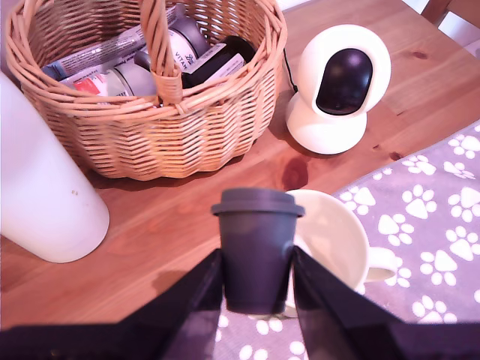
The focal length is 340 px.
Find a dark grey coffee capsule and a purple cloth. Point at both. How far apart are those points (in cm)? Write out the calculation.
Dark grey coffee capsule: at (256, 243), depth: about 11.1 cm
Purple cloth: at (442, 217), depth: about 32.4 cm
Gap in the image plane: about 18.7 cm
Depth gap = 32.4 - 11.1 = 21.3 cm
Total distance = sqrt(gap in the image plane^2 + depth gap^2) = sqrt(18.7^2 + 21.3^2) = 28.3 cm
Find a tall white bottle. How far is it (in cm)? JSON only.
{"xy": [41, 188], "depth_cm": 21.5}
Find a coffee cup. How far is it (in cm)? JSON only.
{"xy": [341, 233], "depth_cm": 24.6}
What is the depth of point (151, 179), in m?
0.340
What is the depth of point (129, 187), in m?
0.335
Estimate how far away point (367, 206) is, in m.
0.328
